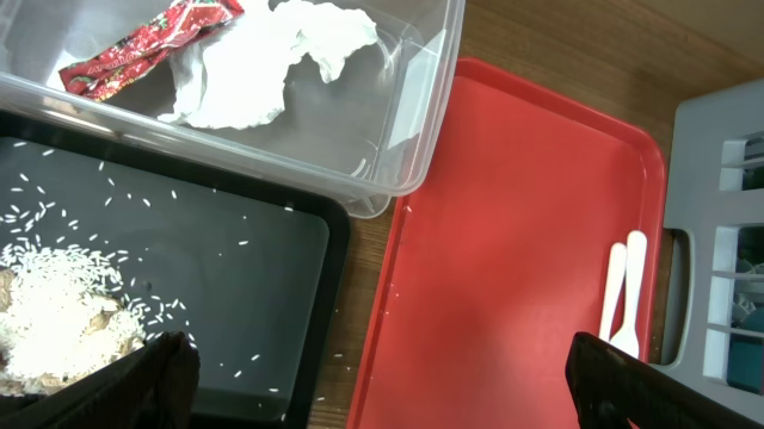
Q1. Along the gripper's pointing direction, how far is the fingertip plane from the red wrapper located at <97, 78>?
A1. About 208 millimeters.

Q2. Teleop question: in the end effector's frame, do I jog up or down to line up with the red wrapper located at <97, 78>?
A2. Up.

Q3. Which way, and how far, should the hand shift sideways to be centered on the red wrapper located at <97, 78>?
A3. Left 197 millimeters.

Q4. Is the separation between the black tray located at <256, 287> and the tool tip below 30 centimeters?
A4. Yes.

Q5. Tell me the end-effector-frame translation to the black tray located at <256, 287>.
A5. Left 99 millimeters; down 112 millimeters; forward 176 millimeters.

